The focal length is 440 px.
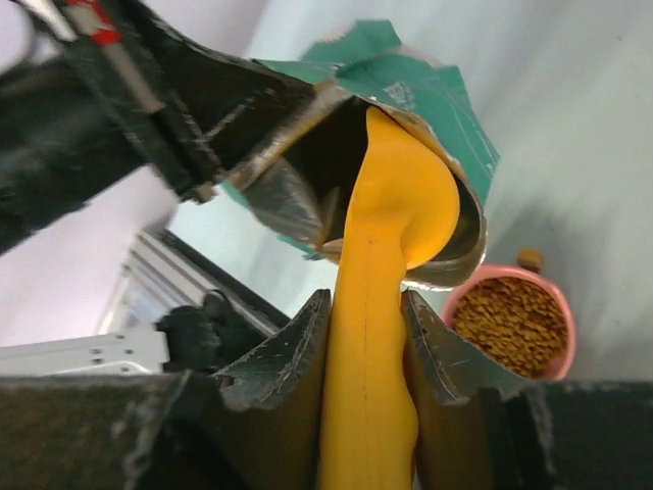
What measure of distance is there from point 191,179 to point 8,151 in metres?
0.07

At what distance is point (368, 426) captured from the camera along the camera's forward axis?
0.09 meters

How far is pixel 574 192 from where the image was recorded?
43.2 centimetres

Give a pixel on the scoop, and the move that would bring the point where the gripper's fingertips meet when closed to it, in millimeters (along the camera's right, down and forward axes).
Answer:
(393, 204), offset (12, -33, 20)

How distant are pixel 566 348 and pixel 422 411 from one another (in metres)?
0.35

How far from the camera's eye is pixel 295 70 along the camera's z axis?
26.2 centimetres

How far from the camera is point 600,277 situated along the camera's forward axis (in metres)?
0.41

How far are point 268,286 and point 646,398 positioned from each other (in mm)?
615

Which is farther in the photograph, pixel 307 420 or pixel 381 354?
pixel 381 354

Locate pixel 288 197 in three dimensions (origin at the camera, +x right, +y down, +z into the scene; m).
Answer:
(-0.020, -0.025, 0.239)

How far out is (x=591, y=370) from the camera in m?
0.40

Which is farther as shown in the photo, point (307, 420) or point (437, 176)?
point (437, 176)

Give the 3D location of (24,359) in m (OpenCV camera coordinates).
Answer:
(-0.269, 0.103, 0.418)

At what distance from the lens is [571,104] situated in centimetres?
44.6

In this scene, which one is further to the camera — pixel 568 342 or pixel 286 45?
pixel 286 45

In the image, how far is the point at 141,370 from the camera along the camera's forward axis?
47.0 centimetres

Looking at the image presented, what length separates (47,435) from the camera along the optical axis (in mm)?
34

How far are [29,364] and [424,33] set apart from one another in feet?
1.86
